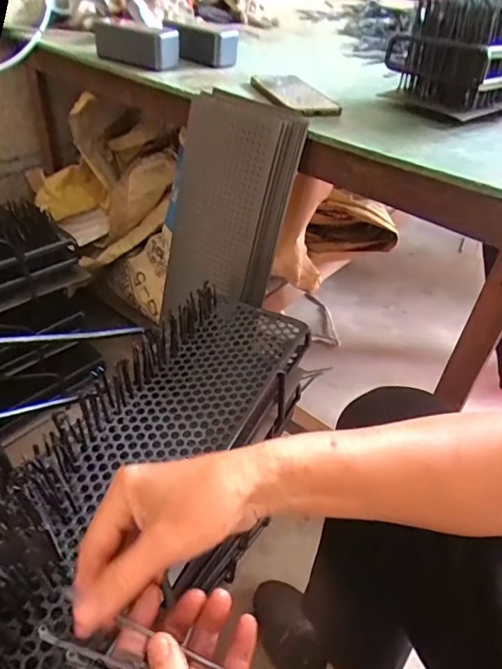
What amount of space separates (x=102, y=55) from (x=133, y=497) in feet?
2.548

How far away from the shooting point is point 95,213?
1106mm

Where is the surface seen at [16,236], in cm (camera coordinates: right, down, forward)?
(-36.2, -15.1, 74.3)

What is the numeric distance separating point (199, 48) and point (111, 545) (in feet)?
2.732

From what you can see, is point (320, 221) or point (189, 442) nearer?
point (189, 442)

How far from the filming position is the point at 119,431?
44.9cm

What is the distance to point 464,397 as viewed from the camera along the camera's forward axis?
61.7 centimetres

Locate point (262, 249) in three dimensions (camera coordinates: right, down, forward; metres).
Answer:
(0.016, -0.119, 0.673)

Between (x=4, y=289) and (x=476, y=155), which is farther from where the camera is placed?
(x=4, y=289)

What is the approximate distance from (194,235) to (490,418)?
1.507 feet

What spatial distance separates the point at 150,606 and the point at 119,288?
0.887 m

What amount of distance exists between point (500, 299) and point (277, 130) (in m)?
0.318

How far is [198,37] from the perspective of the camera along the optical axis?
0.819 meters

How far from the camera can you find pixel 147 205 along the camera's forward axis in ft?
3.322

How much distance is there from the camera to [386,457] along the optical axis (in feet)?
1.012

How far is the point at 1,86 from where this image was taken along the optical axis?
3.147 ft

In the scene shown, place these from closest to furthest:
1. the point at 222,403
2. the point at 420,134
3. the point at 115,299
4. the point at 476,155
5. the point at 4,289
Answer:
the point at 222,403
the point at 476,155
the point at 420,134
the point at 4,289
the point at 115,299

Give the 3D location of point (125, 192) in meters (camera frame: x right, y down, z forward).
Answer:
(-0.263, -0.298, 1.010)

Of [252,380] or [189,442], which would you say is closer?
[189,442]

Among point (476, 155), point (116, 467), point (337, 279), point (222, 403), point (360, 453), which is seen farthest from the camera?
point (337, 279)

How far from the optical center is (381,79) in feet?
2.770

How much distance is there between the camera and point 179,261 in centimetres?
71.3

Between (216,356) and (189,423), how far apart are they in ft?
0.318
